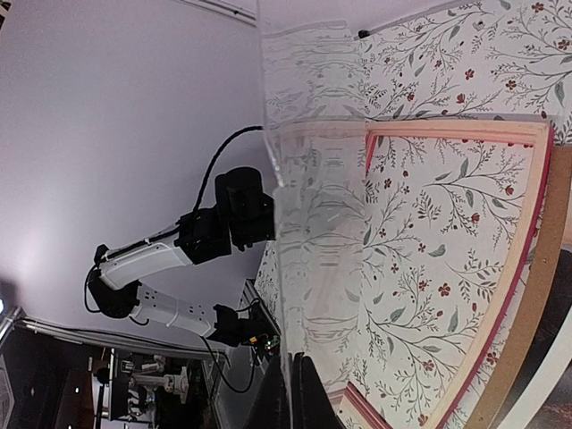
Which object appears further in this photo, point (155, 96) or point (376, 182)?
point (155, 96)

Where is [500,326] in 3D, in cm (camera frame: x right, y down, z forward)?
(22.0, 11.8, 24.8)

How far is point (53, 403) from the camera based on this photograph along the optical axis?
126.25 inches

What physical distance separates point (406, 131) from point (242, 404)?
0.817 meters

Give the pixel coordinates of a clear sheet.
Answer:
[313, 223]

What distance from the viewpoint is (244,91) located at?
77.7 cm

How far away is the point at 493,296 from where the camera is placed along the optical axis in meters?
0.264

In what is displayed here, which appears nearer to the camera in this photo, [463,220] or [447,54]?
[463,220]

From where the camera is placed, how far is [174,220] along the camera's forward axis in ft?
2.598

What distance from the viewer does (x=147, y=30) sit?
24.93 inches

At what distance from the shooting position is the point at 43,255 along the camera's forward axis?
2.167ft

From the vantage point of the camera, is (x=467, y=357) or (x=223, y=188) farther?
(x=223, y=188)

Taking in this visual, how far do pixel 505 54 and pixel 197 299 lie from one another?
0.933 meters

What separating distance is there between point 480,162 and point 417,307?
19.8 cm

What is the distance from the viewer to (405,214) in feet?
1.361

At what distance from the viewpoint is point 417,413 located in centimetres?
30.0

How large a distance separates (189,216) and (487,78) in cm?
49.6

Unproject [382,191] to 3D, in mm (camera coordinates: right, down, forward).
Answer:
(152, -34, 470)
